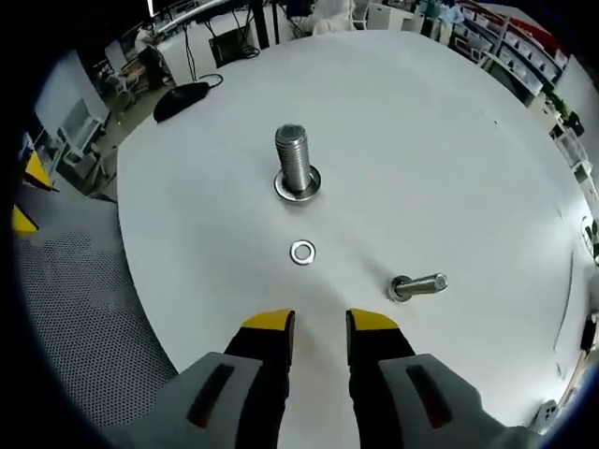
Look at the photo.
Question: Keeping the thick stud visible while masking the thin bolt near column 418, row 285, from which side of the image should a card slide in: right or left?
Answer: right

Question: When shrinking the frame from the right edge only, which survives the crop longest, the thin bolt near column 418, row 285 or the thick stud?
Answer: the thick stud

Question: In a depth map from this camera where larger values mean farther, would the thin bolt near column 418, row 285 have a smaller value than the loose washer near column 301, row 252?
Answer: yes

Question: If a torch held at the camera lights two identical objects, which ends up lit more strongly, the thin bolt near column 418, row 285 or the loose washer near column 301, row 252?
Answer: the thin bolt

